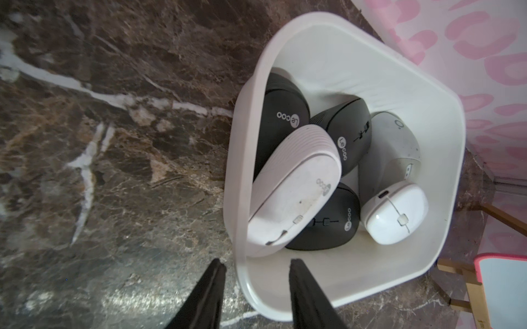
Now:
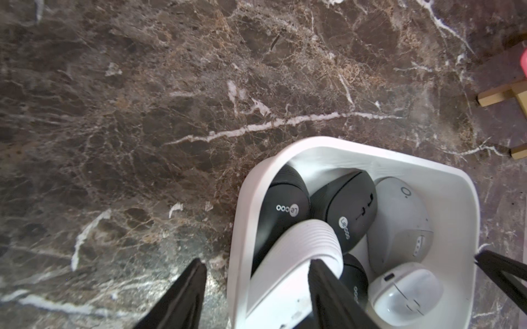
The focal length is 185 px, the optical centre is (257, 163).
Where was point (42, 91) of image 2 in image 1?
[55, 312]
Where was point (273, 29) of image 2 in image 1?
hidden
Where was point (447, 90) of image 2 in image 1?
hidden
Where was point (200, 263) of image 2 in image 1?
on the gripper
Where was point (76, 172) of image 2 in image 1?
out of view
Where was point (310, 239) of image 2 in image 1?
moved
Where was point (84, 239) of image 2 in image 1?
out of view
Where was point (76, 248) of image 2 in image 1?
out of view
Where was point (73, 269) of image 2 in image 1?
out of view
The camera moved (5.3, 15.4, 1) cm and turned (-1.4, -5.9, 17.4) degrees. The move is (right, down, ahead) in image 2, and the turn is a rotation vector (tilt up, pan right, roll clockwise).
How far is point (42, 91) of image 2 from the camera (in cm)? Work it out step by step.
Match in image 1: (55, 312)
Lens distortion: small, but non-square pixels can throw off triangulation
Estimated depth ~ 11.4 cm
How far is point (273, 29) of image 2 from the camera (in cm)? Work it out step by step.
Match in image 1: hidden, so can't triangulate
Estimated depth ~ 16.9 cm
